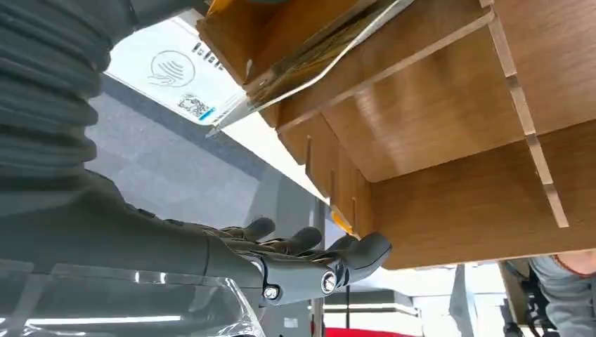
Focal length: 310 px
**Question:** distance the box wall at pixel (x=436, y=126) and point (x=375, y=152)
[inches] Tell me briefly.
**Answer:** Just about 1.6 in.

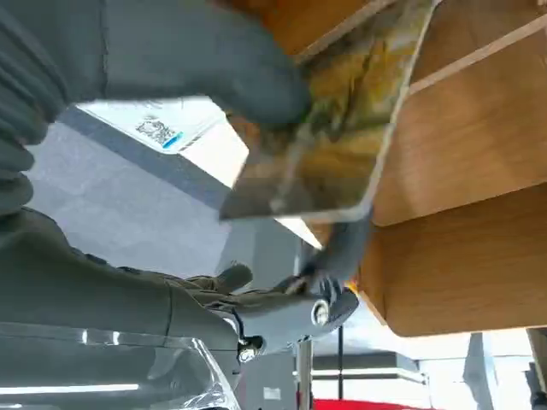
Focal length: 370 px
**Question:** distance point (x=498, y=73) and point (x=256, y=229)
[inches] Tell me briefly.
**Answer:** Just about 42.9 in.

